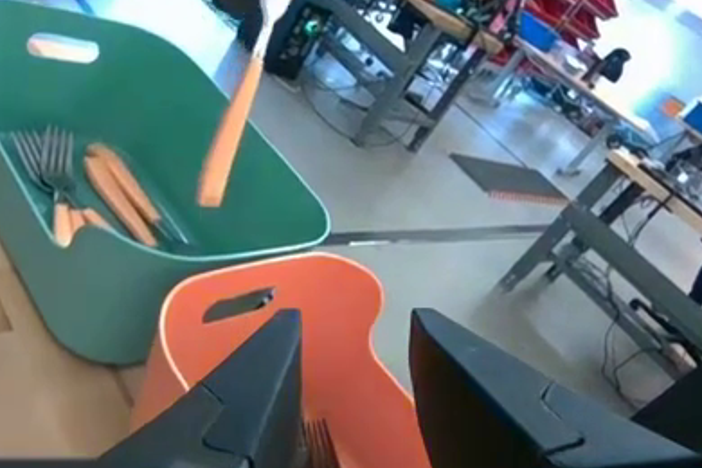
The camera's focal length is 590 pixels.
Operator: The dark fork at (319, 440): how far above or below the gripper axis, as the wrist camera sees it? In millimetres, please.
Robot: 218 millimetres down relative to the gripper axis.
Operator: How far forward, along the gripper's axis, is the orange bin at (323, 287) from the tips of the jaws? In millimetres, please.
Robot: About 257 millimetres.
Operator: how far ahead of the gripper tips is the dark fork at (319, 440) along its axis
In millimetres, please.
Robot: Approximately 239 millimetres.
Operator: Need the left-right offset of the dark fork at (319, 440) wrt the fingertips. In millimetres, please.
Robot: Something like 7 millimetres left.
